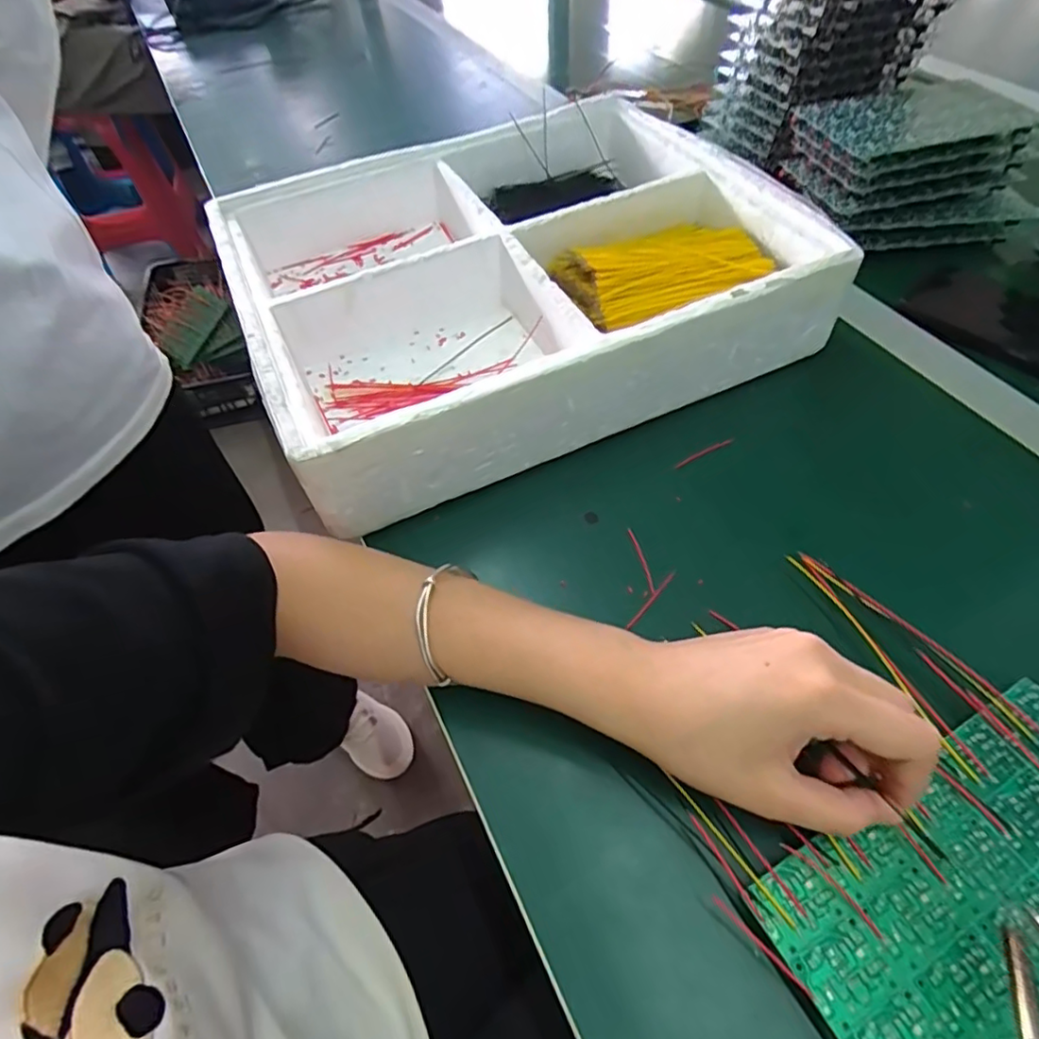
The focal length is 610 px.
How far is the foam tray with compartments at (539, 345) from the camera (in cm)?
47.0
